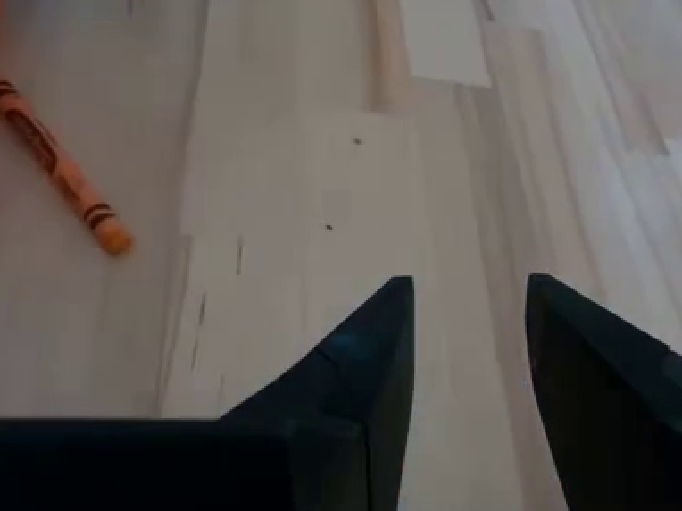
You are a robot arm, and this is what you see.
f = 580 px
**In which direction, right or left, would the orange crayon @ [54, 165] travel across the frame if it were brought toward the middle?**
right

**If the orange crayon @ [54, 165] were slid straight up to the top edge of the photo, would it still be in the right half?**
no

